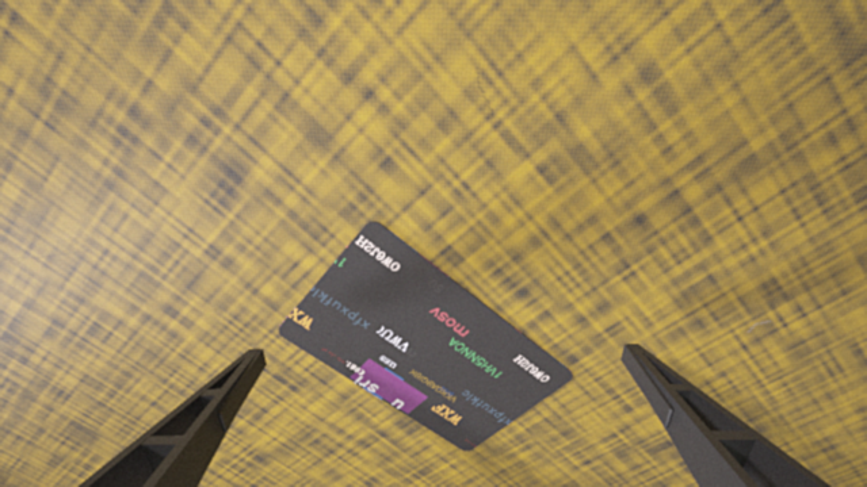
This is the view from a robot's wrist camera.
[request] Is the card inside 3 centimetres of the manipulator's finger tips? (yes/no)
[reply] yes
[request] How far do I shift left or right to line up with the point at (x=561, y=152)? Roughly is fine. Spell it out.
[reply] three centimetres right
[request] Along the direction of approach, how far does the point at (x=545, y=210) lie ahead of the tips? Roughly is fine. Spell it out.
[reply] one centimetre
